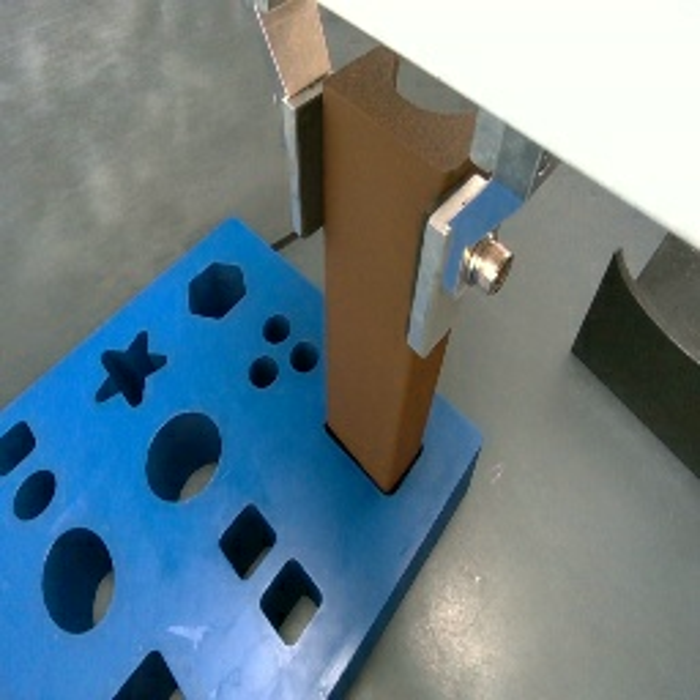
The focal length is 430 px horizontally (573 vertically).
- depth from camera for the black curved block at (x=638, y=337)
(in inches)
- 10.7 in
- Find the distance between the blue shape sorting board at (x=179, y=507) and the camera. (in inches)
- 9.0 in
